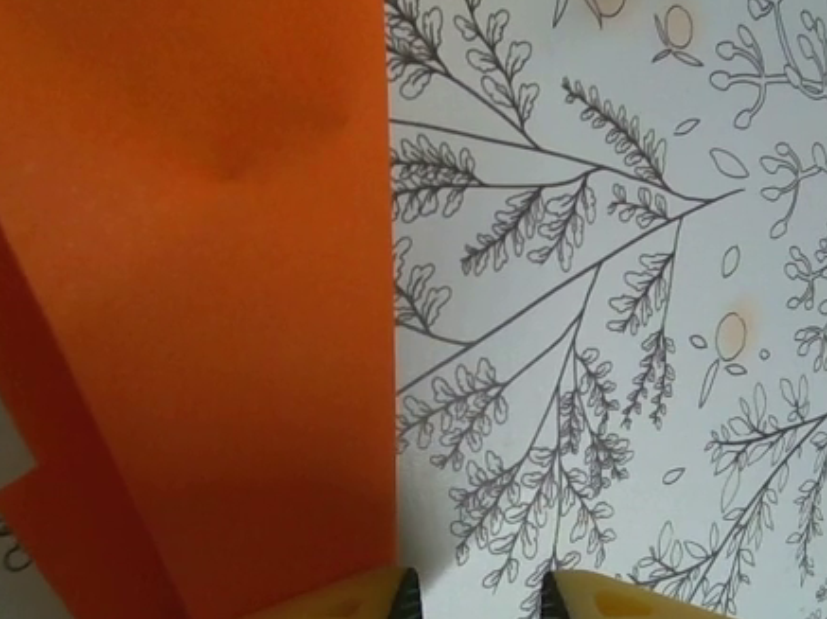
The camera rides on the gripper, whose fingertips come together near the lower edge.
What's the along-axis gap between the gripper tips and the thin bright orange paper sheet at (150, 55)?
0.7 centimetres from the fingertips.
left or right of the jaws: the thin bright orange paper sheet at (150, 55)
Easy: left.
How far is the thin bright orange paper sheet at (150, 55) displaced vertically from the end effector's aim, in the end effector frame?
That's 6.5 centimetres up, gripper frame.
